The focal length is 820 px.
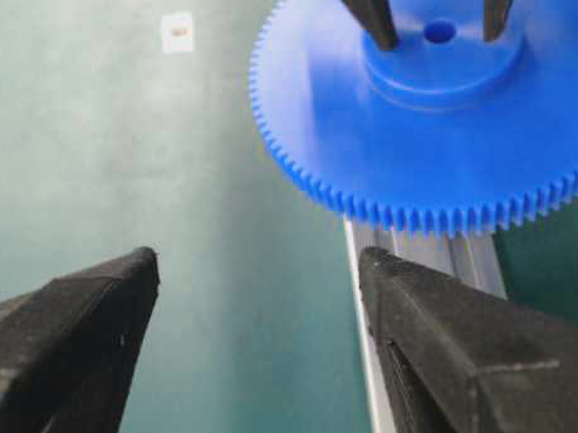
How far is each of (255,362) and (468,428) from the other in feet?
0.823

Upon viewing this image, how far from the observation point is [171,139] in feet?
1.369

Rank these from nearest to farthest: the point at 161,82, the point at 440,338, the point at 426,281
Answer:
the point at 440,338, the point at 426,281, the point at 161,82

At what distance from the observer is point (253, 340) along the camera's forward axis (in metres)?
0.350

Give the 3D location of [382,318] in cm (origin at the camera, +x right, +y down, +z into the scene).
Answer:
(1.6, 1.7, 13.7)

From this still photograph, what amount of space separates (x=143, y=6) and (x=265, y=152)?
0.135m

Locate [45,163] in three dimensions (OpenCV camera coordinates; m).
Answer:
(-0.125, -0.027, 0.418)

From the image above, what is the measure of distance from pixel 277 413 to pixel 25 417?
0.825 feet

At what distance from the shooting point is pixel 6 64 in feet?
1.513

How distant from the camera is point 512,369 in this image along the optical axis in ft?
0.294

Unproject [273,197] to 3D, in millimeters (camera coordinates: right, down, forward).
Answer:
(-8, -9, 391)

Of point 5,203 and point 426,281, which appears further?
point 5,203

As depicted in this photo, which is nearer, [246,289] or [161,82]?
[246,289]

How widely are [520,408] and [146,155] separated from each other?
34.8cm

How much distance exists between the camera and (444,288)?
12.2 cm

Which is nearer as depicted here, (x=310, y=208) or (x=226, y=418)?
(x=226, y=418)

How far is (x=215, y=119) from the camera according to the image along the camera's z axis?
421 mm

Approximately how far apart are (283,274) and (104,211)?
0.097 metres

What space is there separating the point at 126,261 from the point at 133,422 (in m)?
0.216

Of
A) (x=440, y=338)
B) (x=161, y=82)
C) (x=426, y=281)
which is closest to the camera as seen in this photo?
(x=440, y=338)

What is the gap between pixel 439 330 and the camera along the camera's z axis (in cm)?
10.7

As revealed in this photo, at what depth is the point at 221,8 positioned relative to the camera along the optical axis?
0.467 meters

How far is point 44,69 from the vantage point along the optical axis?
45.6 cm
